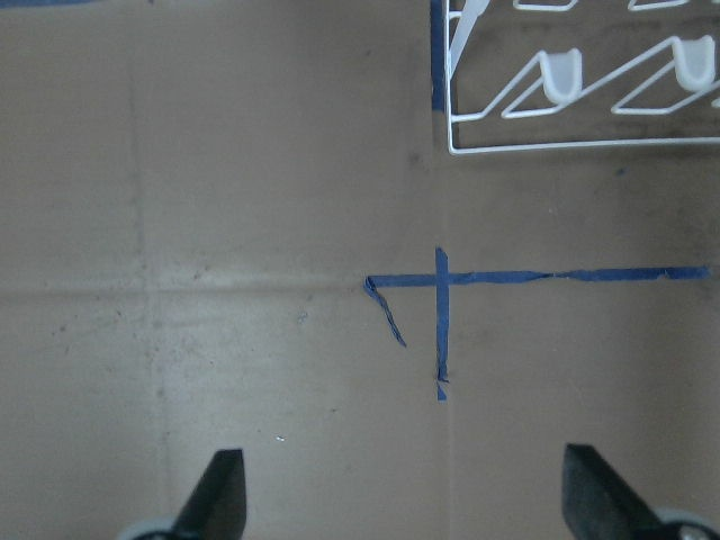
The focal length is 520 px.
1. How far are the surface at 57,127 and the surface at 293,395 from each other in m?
0.301 metres
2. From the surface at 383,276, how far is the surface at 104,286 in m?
0.240 metres
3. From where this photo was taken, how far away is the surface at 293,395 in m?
0.448 metres
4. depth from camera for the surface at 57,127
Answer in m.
0.439 metres
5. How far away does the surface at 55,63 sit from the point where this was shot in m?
0.435 metres
